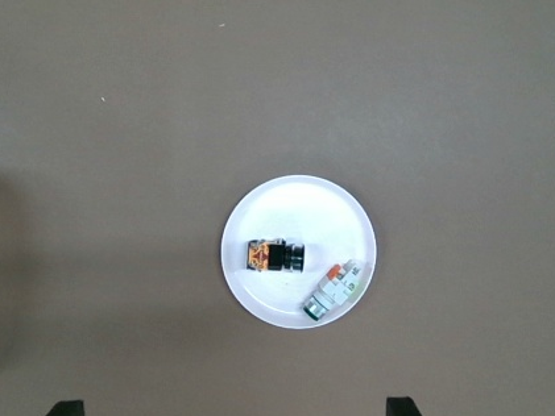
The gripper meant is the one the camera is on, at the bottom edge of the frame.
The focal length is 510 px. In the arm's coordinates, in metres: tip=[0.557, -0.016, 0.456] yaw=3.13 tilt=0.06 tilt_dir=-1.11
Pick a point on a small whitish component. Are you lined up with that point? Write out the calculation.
Small whitish component: pixel (340, 281)
Spot straight below the gripper: (266, 250)
Error right in the image ≈ 0.086 m
Error up in the image ≈ -0.037 m
Image right, in the arm's axes = (cos(yaw), sin(yaw)) = (cos(3.13), sin(3.13)) = (-1.000, 0.012)
Image up, in the arm's axes = (-sin(yaw), cos(yaw)) = (-0.012, -1.000)
Move = error right × image right + error up × image up = 0.086 × (-1.000, 0.012) + (-0.037) × (-0.012, -1.000) = (-0.086, 0.038) m
New position = tip + move = (0.557, -0.016) + (-0.086, 0.038) = (0.471, 0.022) m
Length of the move = √((-0.086)² + 0.038²) = 0.094 m
Lined up (within 0.02 m)? 0.094 ≥ 0.02, so no
